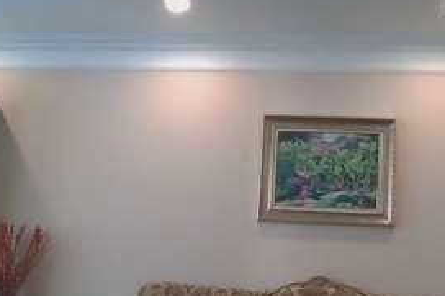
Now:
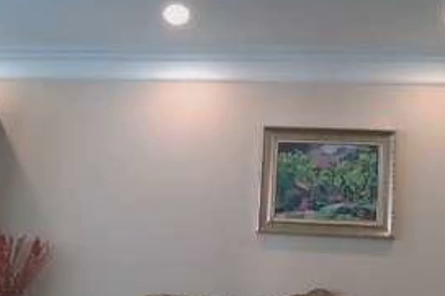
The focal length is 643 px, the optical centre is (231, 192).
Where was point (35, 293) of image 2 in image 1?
[36, 281]
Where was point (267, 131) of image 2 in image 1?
[267, 120]
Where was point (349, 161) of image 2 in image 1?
[349, 149]
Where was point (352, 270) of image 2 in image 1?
[352, 258]
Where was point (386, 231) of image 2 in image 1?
[386, 219]
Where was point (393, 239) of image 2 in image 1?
[393, 227]
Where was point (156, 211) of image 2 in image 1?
[156, 200]
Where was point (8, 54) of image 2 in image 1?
[9, 44]
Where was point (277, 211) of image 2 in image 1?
[277, 200]
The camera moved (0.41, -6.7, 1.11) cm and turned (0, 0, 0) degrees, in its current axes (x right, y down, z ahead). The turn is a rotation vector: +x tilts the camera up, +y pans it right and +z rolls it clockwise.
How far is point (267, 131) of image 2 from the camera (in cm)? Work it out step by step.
In image 1: (267, 120)
Lens distortion: small
Corrected for the turn = (267, 120) rotated by (0, 0, 0) degrees = (267, 120)
Disparity in y = 120 - 131 = -11 px
Pixels from centre = 120 - 192 = -72 px
Depth = (focal length * move down - pixels from centre * move ahead) / disparity = (643 * (-6.7) - (-72) * 1.11) / (-11) = (-4308.1 - (-79.92)) / (-11) = -4228.18 / (-11) = 384.4 cm
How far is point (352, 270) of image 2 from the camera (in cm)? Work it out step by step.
In image 1: (352, 258)
Lens distortion: small
Corrected for the turn = (352, 258) rotated by (0, 0, 0) degrees = (352, 258)
Disparity in y = 258 - 270 = -12 px
Pixels from centre = 258 - 192 = 66 px
Depth = (focal length * move down - pixels from centre * move ahead) / disparity = (643 * (-6.7) - 66 * 1.11) / (-12) = (-4308.1 - 73.26) / (-12) = -4381.36 / (-12) = 365.1 cm
